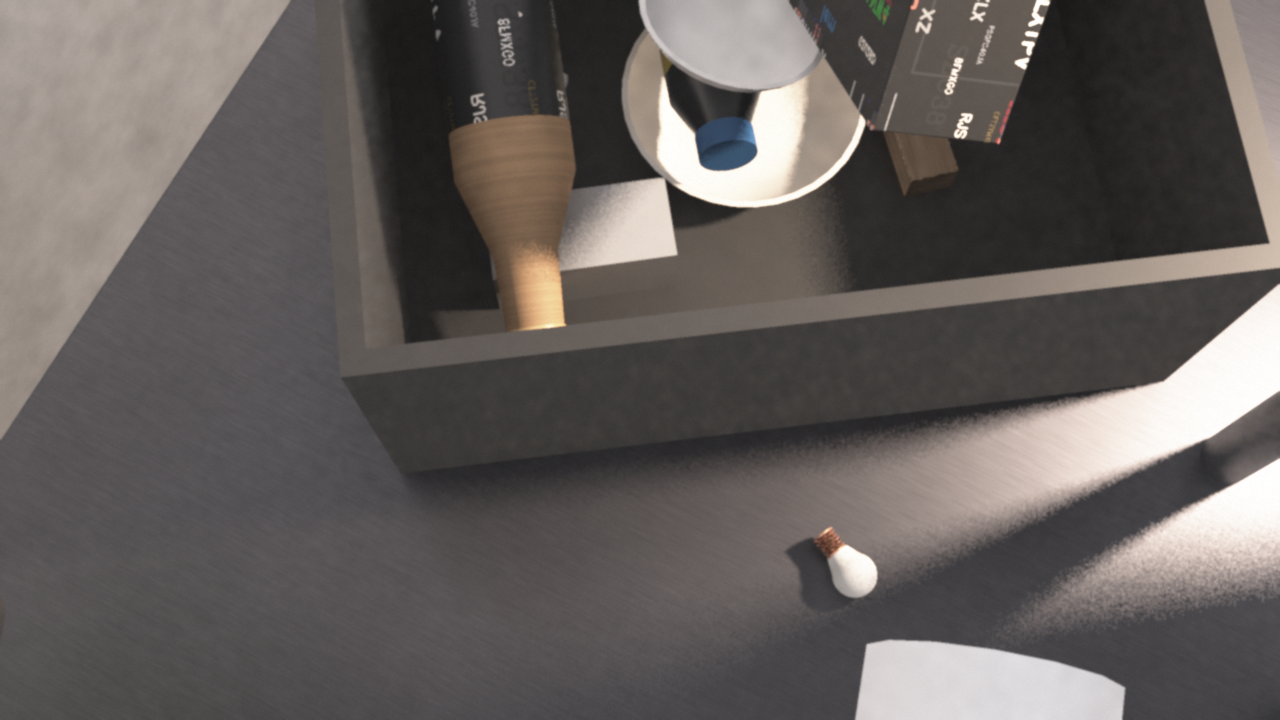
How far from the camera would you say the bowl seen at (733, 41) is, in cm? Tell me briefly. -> Looks like 74.1 cm.
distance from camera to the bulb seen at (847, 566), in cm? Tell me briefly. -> That's 74.1 cm.
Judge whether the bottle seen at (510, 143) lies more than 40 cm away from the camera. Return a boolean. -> true
